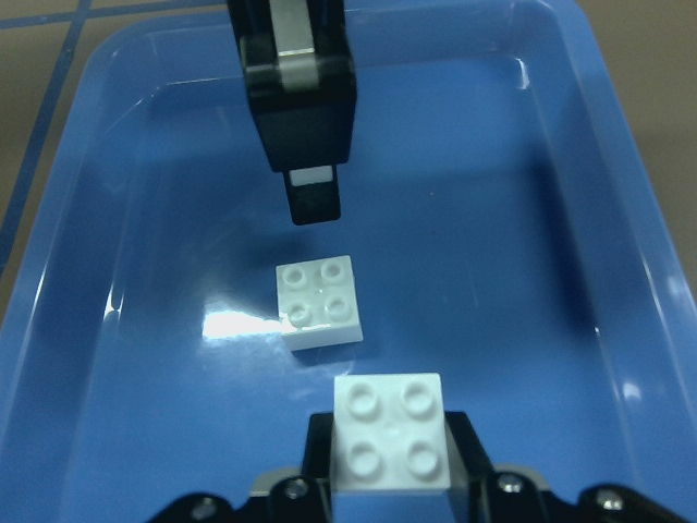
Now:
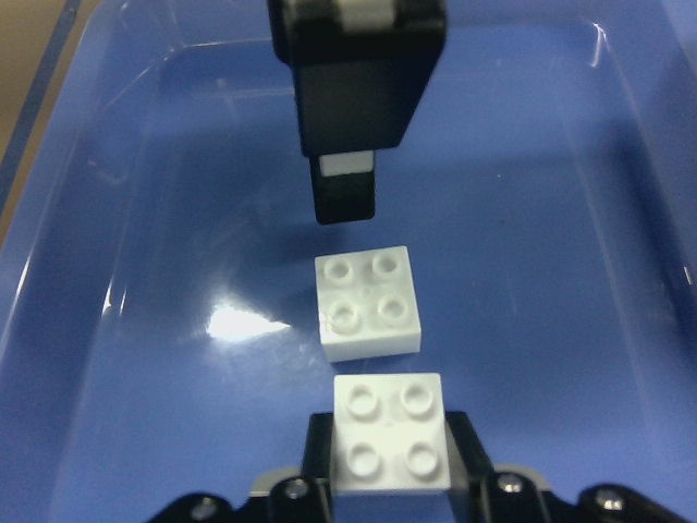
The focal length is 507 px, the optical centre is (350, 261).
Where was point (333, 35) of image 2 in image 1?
moved
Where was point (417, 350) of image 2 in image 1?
[361, 339]
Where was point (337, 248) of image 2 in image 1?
[297, 257]
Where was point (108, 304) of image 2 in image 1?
[109, 309]
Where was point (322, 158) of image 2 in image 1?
moved
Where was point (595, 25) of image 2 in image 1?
[517, 59]
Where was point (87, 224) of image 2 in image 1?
[90, 242]
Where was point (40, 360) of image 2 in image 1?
[56, 354]
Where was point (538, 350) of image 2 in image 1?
[457, 336]
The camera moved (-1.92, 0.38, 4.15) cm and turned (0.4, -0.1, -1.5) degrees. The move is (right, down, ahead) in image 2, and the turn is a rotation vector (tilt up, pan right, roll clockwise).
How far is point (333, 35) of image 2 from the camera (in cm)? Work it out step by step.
Same point in image 1: it moved, so can't triangulate
Depth by eye ≈ 8.5 cm
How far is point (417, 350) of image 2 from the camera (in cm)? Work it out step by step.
Same point in image 1: (361, 339)
Lens distortion: small
With the camera's turn undone = (361, 339) rotated by (-0.4, 0.1, 1.5) degrees = (360, 343)
Shift in x = 360 − 417 = -57 px
Pixels from centre = 360 − 350 = 10 px
Depth = (focal length × move right − pixels from centre × move ahead) / shift = (507 × (-1.92) − 10 × 4.15) / (-57) = (-973.44 − 41.5) / (-57) = -1014.94 / (-57) = 17.8 cm
